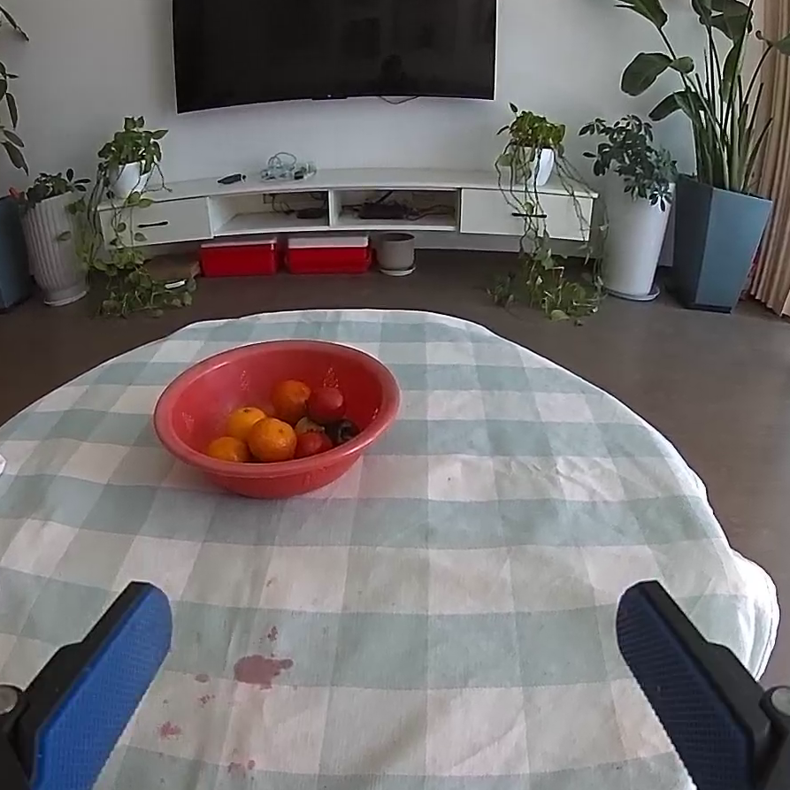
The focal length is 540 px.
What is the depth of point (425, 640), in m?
0.305
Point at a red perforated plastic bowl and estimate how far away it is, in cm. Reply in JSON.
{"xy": [191, 413], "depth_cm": 44.7}
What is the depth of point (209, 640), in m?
0.301
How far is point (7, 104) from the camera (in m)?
1.711
